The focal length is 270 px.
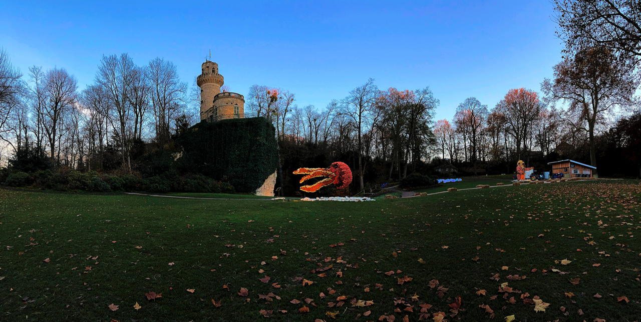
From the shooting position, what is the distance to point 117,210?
10.8m

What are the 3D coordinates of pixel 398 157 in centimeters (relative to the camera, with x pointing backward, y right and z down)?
(-4153, 1193, -58)

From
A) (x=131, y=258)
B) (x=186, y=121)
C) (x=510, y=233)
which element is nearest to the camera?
(x=131, y=258)

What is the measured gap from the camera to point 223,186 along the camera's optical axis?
1031 inches

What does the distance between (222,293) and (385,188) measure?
2959cm

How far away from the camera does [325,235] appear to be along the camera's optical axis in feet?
24.9

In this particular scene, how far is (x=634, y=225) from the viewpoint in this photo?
21.9 feet

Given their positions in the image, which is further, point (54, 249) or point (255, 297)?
point (54, 249)

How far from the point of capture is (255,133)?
31.1 m

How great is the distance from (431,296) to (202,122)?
34.2 m

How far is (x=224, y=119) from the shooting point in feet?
107

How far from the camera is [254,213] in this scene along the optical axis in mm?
10961

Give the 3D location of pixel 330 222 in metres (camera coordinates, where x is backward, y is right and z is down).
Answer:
(-9.48, 0.34, 2.14)

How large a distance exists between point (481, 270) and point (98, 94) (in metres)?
36.6

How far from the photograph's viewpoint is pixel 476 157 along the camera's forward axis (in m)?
48.8

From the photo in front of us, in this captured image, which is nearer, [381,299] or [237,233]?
[381,299]

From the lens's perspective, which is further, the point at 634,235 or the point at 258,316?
the point at 634,235

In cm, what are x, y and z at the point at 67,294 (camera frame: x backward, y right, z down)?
(-395, -369, 194)

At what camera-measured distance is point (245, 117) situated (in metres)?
32.9

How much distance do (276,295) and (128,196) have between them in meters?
17.4

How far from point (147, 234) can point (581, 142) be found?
40.0m

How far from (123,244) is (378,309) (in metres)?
5.94

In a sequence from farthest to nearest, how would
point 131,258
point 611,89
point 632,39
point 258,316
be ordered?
point 611,89, point 632,39, point 131,258, point 258,316
